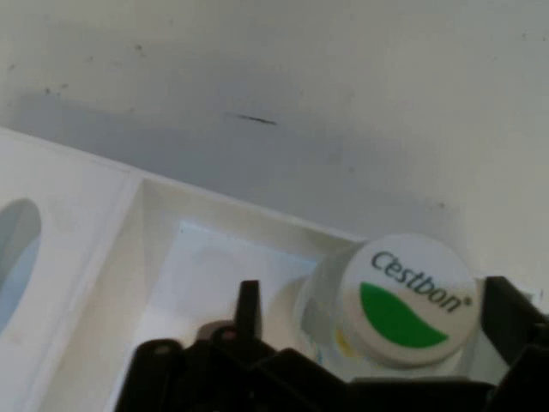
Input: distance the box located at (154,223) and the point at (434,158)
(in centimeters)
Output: 18
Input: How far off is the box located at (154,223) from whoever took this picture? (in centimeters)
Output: 30
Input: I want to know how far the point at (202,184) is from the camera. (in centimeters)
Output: 35
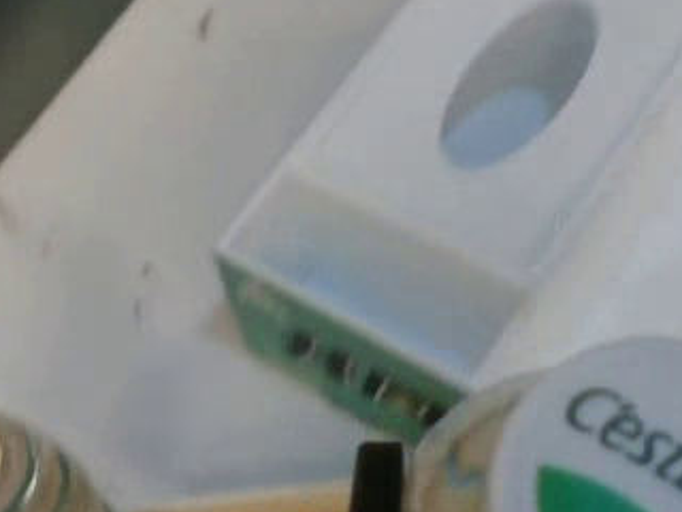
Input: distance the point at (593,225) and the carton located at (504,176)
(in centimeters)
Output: 4
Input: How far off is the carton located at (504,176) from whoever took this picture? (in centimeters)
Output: 46
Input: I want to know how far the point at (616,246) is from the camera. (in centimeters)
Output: 51
